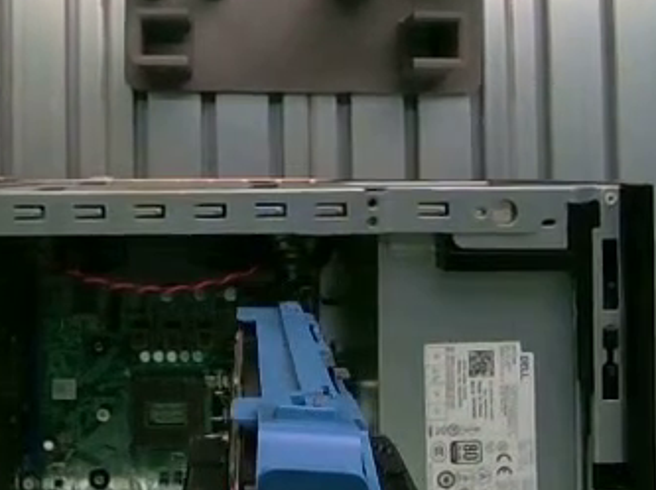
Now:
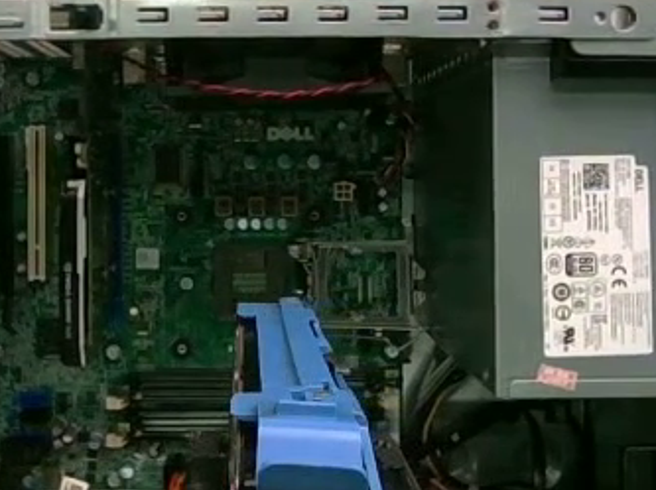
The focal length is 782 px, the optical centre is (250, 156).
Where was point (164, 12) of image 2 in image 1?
[41, 210]
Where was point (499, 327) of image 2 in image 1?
out of view
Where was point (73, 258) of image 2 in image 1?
out of view
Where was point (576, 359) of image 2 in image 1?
out of view
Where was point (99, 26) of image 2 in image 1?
out of view
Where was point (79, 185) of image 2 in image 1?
out of view
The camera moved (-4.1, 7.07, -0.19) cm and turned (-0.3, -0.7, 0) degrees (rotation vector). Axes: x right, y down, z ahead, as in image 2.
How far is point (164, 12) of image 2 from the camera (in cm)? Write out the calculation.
Same point in image 1: (41, 210)
Lens distortion: small
Corrected for the turn = (41, 210) rotated by (0.3, 0.7, 0) degrees = (51, 206)
Shift in y = 206 - 12 = 194 px
Pixels from centre = 206 - 156 = 50 px
Depth = (focal length * move down - pixels from centre * move ahead) / shift = (782 * 7.07 - 50 * (-0.19)) / 194 = (5528.74 - (-9.5)) / 194 = 5538.24 / 194 = 28.5 cm
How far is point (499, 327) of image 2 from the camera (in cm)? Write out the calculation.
Same point in image 1: out of view, so can't triangulate
Depth: about 29.9 cm
